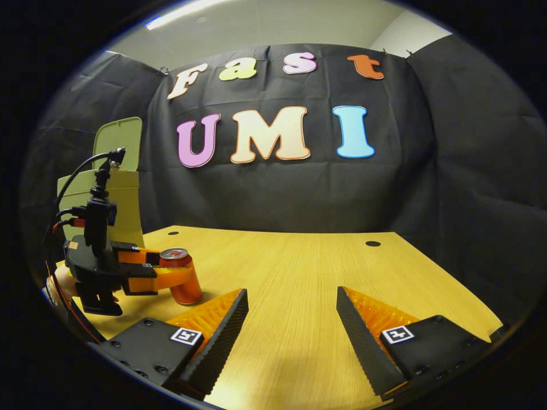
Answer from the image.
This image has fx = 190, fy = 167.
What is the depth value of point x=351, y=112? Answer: about 71.9 cm
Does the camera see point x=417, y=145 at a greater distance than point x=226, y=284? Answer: yes
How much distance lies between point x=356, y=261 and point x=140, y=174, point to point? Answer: about 120.5 cm
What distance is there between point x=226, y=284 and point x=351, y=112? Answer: about 90.2 cm
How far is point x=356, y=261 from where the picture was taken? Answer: about 44.4 cm
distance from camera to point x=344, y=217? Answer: about 77.1 cm
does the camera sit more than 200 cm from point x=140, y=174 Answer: no
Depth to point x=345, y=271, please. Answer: about 39.5 cm
